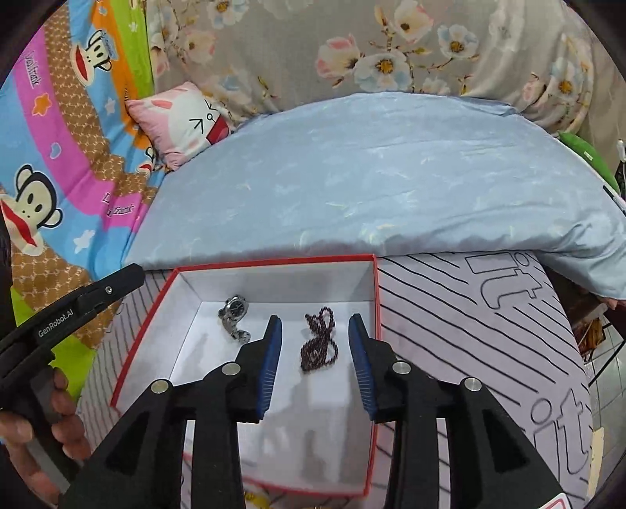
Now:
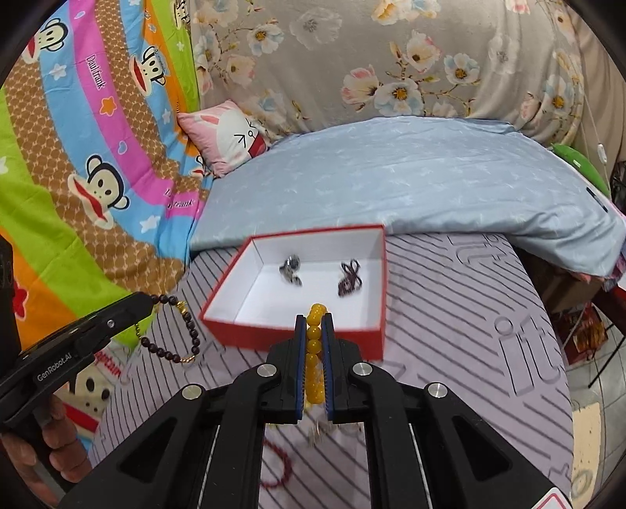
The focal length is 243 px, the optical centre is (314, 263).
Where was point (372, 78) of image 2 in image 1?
[352, 48]
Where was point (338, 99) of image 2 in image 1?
[311, 74]
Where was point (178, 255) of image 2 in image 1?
hidden
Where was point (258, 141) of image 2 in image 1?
[219, 124]
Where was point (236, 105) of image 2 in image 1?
[195, 86]
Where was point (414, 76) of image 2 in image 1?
[402, 46]
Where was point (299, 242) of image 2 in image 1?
[244, 276]
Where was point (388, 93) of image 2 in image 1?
[371, 65]
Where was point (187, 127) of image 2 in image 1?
[137, 116]
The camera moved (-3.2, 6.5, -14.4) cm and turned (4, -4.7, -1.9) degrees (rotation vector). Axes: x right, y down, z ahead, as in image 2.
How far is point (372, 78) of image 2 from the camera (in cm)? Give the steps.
Match in image 1: (352, 48)
Lens distortion: too large to triangulate
Depth: about 79.1 cm
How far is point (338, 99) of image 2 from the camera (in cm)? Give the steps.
Match in image 1: (311, 74)
Lens distortion: too large to triangulate
Depth: about 90.5 cm
